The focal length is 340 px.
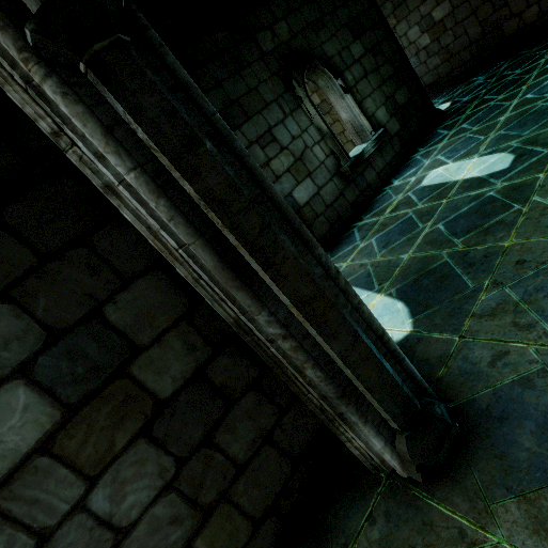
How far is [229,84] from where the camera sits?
5.77m

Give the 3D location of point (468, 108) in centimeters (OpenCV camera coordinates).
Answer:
(450, -384, 758)

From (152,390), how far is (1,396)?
718 mm

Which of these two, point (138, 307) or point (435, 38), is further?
point (435, 38)

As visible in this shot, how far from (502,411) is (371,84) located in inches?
288

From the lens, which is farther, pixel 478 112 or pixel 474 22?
pixel 474 22

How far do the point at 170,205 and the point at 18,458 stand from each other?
1517 mm

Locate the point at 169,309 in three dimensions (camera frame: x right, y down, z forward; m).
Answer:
(-0.66, 0.22, 2.20)

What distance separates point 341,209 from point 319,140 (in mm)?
1424

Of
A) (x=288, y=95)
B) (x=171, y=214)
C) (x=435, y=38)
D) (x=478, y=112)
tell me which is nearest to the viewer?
(x=171, y=214)

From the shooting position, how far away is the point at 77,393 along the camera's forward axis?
1963 mm

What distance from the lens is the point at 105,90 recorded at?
1.51 meters

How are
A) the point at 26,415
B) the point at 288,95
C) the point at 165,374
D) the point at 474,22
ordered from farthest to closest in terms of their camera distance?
the point at 474,22, the point at 288,95, the point at 165,374, the point at 26,415

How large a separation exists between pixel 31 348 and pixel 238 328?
1.08 meters

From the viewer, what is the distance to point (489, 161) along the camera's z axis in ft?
16.0

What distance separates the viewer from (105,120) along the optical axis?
1.54 meters

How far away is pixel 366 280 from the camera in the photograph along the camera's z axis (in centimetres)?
462

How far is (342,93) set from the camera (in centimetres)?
688

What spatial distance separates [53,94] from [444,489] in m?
2.88

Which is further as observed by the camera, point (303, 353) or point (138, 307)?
point (138, 307)

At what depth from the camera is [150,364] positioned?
7.04ft

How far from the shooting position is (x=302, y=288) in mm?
1842

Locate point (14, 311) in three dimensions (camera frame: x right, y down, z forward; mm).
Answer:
(-1344, 189, 1851)
